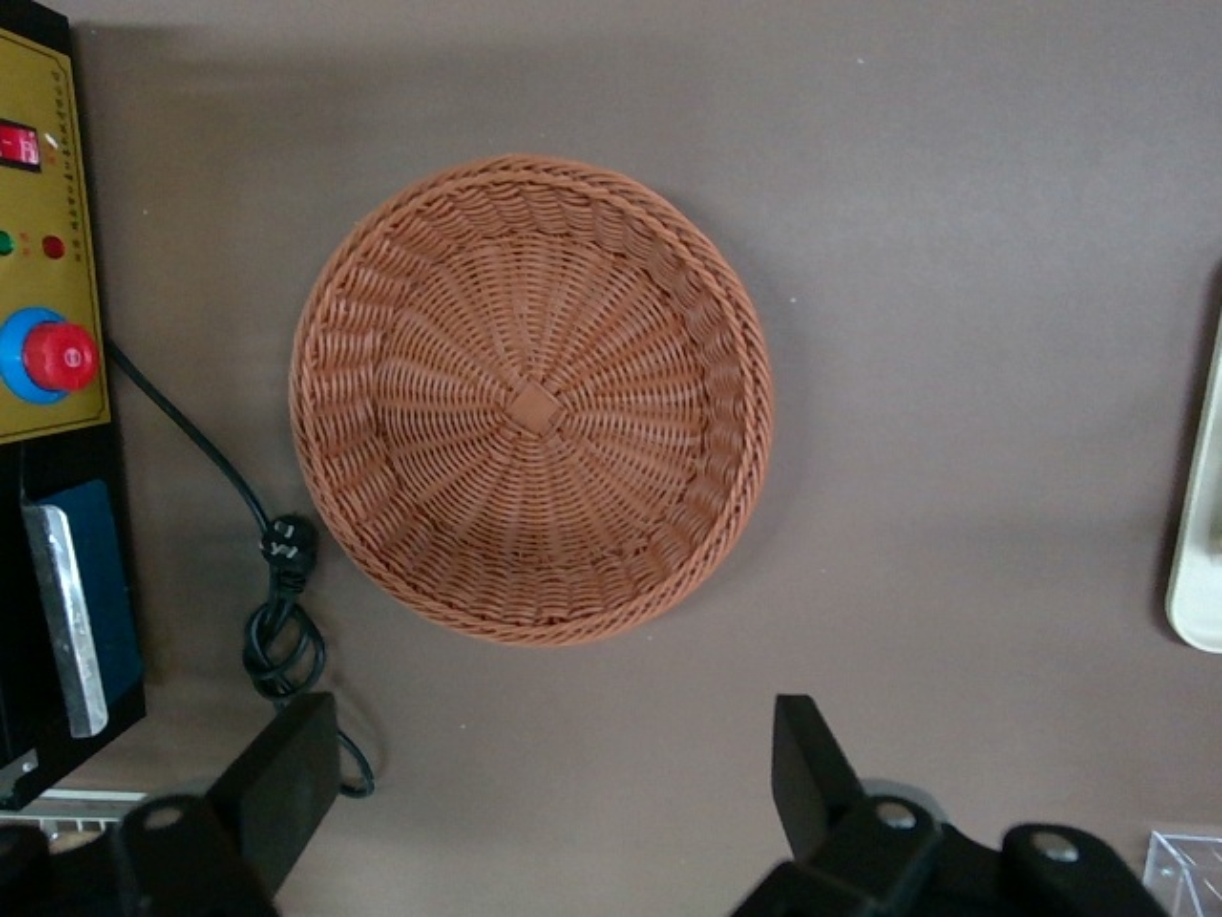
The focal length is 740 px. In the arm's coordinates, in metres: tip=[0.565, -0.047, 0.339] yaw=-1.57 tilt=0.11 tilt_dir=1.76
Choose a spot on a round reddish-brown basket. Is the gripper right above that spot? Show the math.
Round reddish-brown basket: at (531, 381)
Where the gripper would land: (647, 457)
Gap right in the image ≈ -0.073 m
Gap up in the image ≈ 0.049 m
Image right, in the arm's axes = (cos(yaw), sin(yaw)) = (cos(-1.57), sin(-1.57)) = (0.001, -1.000)
Image up, in the arm's axes = (-sin(yaw), cos(yaw)) = (1.000, 0.001)
Move = gap right × image right + gap up × image up = -0.073 × (0.001, -1.000) + 0.049 × (1.000, 0.001) = (0.049, 0.073) m
Target = tip + move = (0.565, -0.047) + (0.049, 0.073) = (0.614, 0.026) m
Length of the move = √(0.049² + 0.073²) = 0.088 m
Lined up (within 0.02 m)? 0.088 ≥ 0.02, so no
